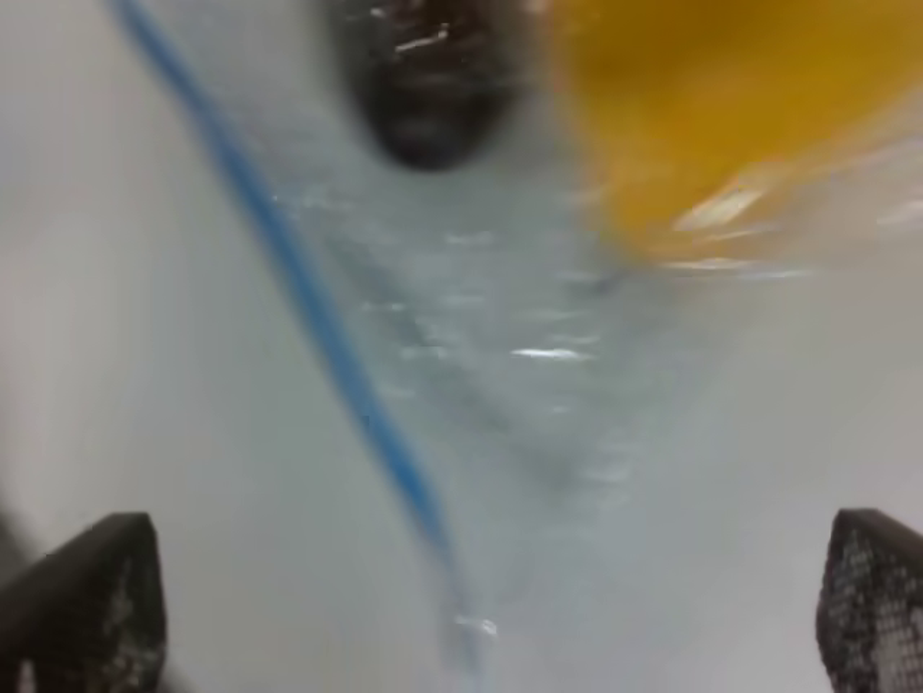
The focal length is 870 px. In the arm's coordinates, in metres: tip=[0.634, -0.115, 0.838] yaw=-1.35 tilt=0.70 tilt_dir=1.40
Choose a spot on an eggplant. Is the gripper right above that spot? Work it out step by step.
Eggplant: at (426, 87)
Where the gripper would land: (813, 402)
Offset right in the image ≈ -0.136 m
Offset up in the image ≈ 0.095 m
Image right, in the arm's axes = (cos(yaw), sin(yaw)) = (cos(-1.35), sin(-1.35)) = (0.219, -0.976)
Image up, in the arm's axes = (-sin(yaw), cos(yaw)) = (0.976, 0.219)
Move = offset right · image right + offset up · image up = -0.136 · (0.219, -0.976) + 0.095 · (0.976, 0.219) = (0.063, 0.154) m
New position = tip + move = (0.634, -0.115) + (0.063, 0.154) = (0.697, 0.039) m
Distance to move = √(0.063² + 0.154²) = 0.166 m
Lined up (within 0.02 m)? 0.166 ≥ 0.02, so no
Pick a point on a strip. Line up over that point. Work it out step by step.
Strip: at (305, 303)
Where the gripper would land: (813, 402)
Offset right in the image ≈ -0.205 m
Offset up in the image ≈ 0.015 m
Image right, in the arm's axes = (cos(yaw), sin(yaw)) = (cos(-1.35), sin(-1.35)) = (0.219, -0.976)
Image up, in the arm's axes = (-sin(yaw), cos(yaw)) = (0.976, 0.219)
Move = offset right · image right + offset up · image up = -0.205 · (0.219, -0.976) + 0.015 · (0.976, 0.219) = (-0.030, 0.203) m
New position = tip + move = (0.634, -0.115) + (-0.030, 0.203) = (0.604, 0.088) m
Distance to move = √((-0.030)² + 0.203²) = 0.205 m
Lined up already (within 0.02 m)? 0.205 ≥ 0.02, so no
